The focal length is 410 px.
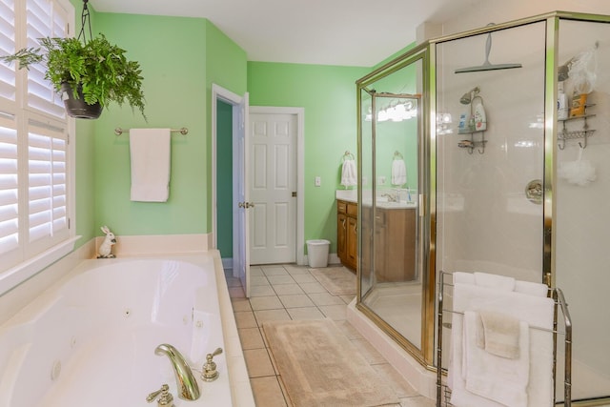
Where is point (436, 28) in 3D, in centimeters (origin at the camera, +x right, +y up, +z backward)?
(119, 159, -372)

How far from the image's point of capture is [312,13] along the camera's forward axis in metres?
3.57

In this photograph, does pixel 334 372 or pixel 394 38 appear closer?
pixel 334 372

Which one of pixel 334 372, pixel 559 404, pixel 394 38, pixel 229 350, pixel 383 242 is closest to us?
pixel 229 350

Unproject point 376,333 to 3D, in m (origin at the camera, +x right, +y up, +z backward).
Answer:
(0.51, -0.91, -2.90)

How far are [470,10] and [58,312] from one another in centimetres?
361

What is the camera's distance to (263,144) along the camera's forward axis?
5320mm

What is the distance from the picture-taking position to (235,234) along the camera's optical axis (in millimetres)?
5070

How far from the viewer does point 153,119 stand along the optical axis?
3.46 metres

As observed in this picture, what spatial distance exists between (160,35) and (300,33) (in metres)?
1.36

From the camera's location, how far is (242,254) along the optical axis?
442 cm

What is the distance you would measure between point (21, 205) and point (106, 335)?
3.69ft

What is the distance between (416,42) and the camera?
4070mm

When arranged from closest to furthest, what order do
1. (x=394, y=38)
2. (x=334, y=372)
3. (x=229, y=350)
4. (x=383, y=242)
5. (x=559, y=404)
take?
1. (x=229, y=350)
2. (x=559, y=404)
3. (x=334, y=372)
4. (x=383, y=242)
5. (x=394, y=38)

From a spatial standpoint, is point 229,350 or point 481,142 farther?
point 481,142

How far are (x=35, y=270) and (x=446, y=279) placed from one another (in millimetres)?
2351

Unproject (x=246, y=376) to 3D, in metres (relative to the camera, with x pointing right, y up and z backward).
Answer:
(-0.22, -0.64, -1.52)

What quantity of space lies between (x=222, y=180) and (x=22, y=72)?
10.3ft

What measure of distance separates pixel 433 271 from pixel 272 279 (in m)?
2.65

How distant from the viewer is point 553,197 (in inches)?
78.2

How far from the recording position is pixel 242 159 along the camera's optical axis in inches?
162

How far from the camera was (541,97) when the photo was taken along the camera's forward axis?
220cm

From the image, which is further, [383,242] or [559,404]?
[383,242]
